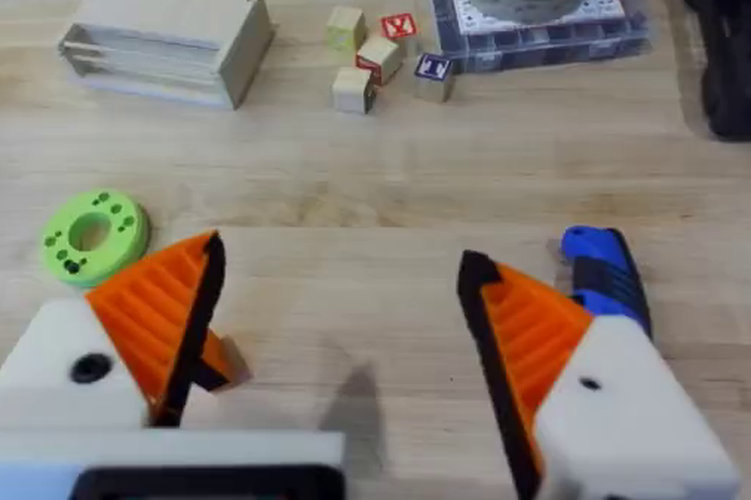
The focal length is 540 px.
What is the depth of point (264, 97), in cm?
53.6
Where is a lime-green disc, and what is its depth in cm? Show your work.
Pixel: (95, 238)
Endpoints: (46, 266), (140, 206)
Apparent size = sqrt((140 - 46)^2 + (266 - 206)^2) = 112 px
Real size: about 9.0 cm
Depth = focal length * real size / apparent size = 540 * 9.0 / 112 = 43.4 cm
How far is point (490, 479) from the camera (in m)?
0.36
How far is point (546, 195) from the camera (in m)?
0.45
